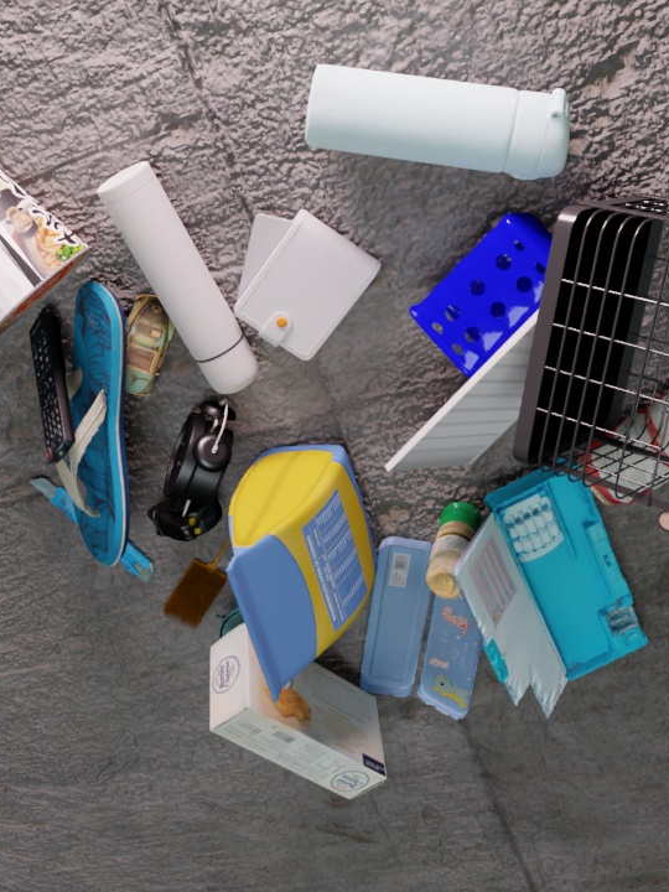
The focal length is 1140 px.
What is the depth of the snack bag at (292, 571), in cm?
108.0
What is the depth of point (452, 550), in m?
1.067
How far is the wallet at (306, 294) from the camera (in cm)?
102.2
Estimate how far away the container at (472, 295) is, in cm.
95.4
